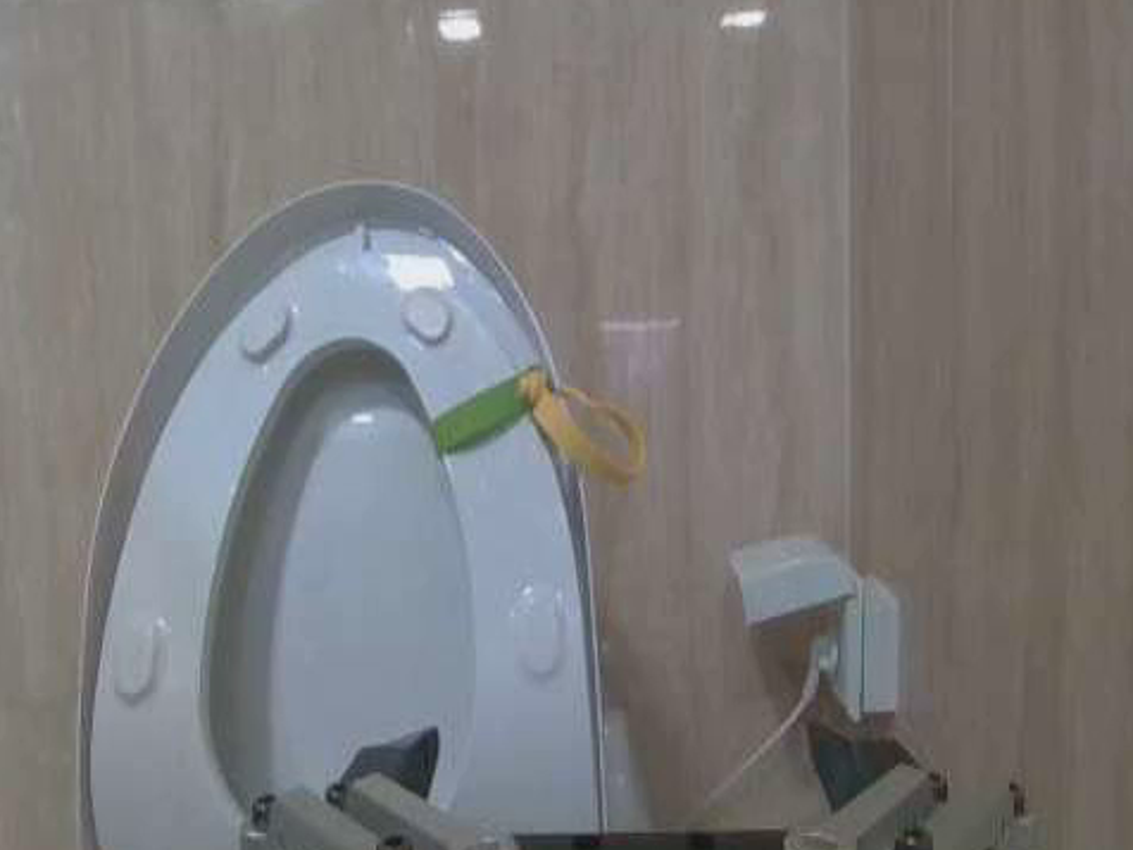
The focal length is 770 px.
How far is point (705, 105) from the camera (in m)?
0.87
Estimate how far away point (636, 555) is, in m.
0.89
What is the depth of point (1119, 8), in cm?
43.4
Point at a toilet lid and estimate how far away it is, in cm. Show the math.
Pixel: (317, 586)
Edges: (88, 586), (587, 551)
Apparent span = sqrt((587 - 88)^2 + (586 - 551)^2) = 500 px
True span ≈ 36.5 cm
Depth = focal length * true span / apparent span = 770 * 36.5 / 500 = 56.2 cm
